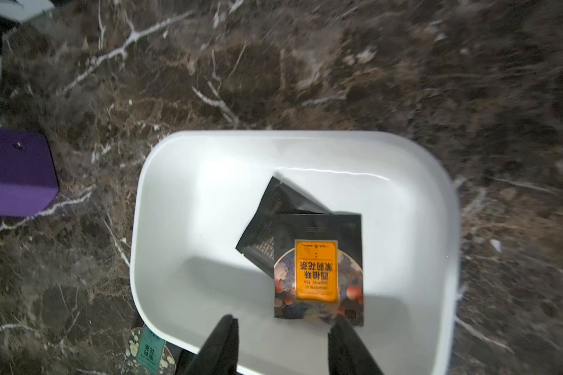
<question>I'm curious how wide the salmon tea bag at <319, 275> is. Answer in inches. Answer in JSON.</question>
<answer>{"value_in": 3.0}</answer>
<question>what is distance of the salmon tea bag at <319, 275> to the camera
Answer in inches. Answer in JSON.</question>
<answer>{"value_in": 7.8}</answer>
